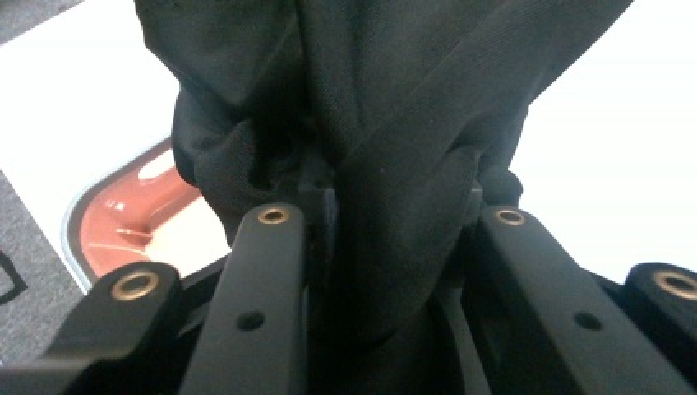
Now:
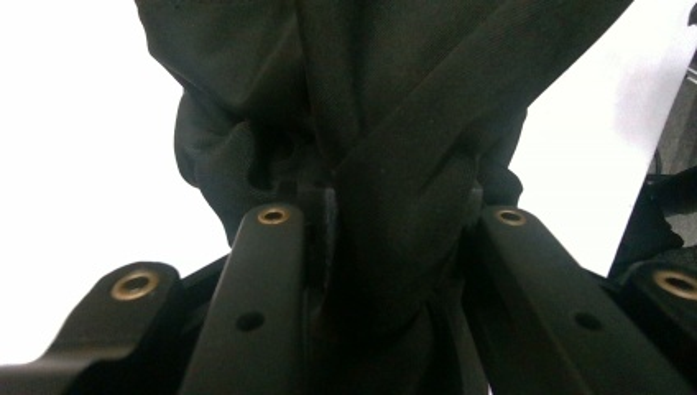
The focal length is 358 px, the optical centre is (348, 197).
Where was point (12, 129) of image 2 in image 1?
out of view
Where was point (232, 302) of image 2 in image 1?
on the gripper
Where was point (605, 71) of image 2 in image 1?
out of view
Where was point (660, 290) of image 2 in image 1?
on the gripper
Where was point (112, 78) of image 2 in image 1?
out of view
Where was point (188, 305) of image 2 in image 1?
on the gripper
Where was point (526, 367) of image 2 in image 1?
on the gripper
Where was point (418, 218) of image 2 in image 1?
moved
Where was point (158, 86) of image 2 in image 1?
out of view
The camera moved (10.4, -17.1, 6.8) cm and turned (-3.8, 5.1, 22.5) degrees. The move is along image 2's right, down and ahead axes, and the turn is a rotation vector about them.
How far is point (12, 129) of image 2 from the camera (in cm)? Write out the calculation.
In image 1: out of view, so can't triangulate
Depth by eye ~ 27.0 cm
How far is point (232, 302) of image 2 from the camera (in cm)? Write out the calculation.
In image 1: it moves with the camera, so can't triangulate
Depth by eye ~ 5.7 cm
